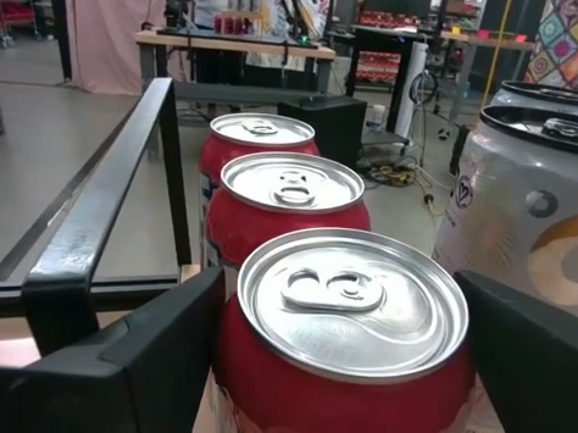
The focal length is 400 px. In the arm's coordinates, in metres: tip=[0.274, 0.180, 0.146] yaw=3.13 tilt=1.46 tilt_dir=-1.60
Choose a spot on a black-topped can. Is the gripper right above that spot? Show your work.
Black-topped can: pixel (563, 181)
Spot straight below the gripper: (340, 285)
Error right in the picture: about 0.053 m
Error up in the picture: about 0.007 m
Picture right, in the arm's axes = (cos(yaw), sin(yaw)) = (cos(3.13), sin(3.13)) = (-1.000, 0.012)
Picture up, in the arm's axes = (-sin(yaw), cos(yaw)) = (-0.012, -1.000)
Move = error right * picture right + error up * picture up = 0.053 * (-1.000, 0.012) + 0.007 * (-0.012, -1.000) = (-0.053, -0.006) m
Target = tip + move = (0.274, 0.180) + (-0.053, -0.006) = (0.221, 0.174) m
Length of the move = sqrt((-0.053)^2 + (-0.006)^2) = 0.053 m
Lined up (within 0.02 m)? 0.053 >= 0.02, so no
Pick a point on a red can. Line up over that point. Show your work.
Red can: pixel (246, 133)
Spot straight below the gripper: (340, 285)
Error right in the picture: about -0.039 m
Error up in the picture: about 0.089 m
Picture right, in the arm's axes = (cos(yaw), sin(yaw)) = (cos(3.13), sin(3.13)) = (-1.000, 0.012)
Picture up, in the arm's axes = (-sin(yaw), cos(yaw)) = (-0.012, -1.000)
Move = error right * picture right + error up * picture up = -0.039 * (-1.000, 0.012) + 0.089 * (-0.012, -1.000) = (0.038, -0.089) m
Target = tip + move = (0.274, 0.180) + (0.038, -0.089) = (0.312, 0.091) m
Length of the move = sqrt(0.038^2 + (-0.089)^2) = 0.097 m
Lined up before moving (within 0.02 m)? 0.097 >= 0.02, so no
